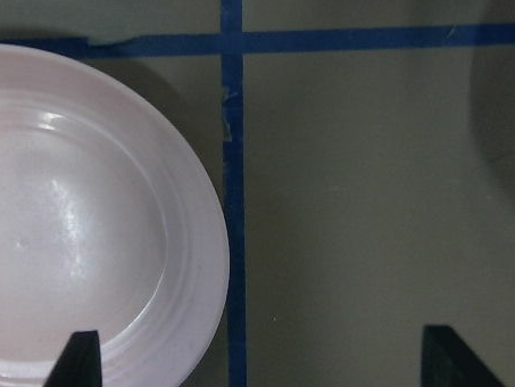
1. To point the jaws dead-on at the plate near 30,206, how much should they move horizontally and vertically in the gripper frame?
left: 10.5 cm, then up: 1.9 cm
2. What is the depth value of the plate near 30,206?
26.0 cm
